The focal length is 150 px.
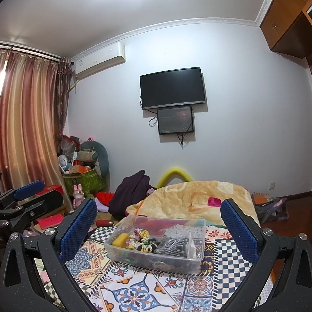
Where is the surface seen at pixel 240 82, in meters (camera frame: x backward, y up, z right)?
(-1.364, 0.865, 0.980)

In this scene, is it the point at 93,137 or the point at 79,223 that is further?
the point at 93,137

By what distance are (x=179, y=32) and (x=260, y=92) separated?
1.269m

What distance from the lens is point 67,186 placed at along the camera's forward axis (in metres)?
1.676

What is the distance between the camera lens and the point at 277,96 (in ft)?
4.081

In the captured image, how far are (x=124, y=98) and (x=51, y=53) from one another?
155.4cm

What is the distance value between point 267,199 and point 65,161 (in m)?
2.613

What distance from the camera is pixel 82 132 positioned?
2.047 metres

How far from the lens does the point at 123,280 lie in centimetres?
27.2

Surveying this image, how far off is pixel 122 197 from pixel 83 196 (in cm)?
40.9

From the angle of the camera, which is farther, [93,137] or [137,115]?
[93,137]

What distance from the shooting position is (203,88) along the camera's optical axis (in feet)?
4.759

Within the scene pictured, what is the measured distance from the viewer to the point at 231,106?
1457 millimetres

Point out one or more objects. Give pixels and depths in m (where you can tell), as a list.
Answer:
- tile-patterned cloth [138, 293]
- yellow sponge [120, 239]: 0.362 m

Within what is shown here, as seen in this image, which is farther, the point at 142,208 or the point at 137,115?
the point at 137,115

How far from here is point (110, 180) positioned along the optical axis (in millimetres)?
2039

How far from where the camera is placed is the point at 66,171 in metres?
1.674

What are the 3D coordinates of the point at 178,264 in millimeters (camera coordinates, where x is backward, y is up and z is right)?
(-271, -250, 51)
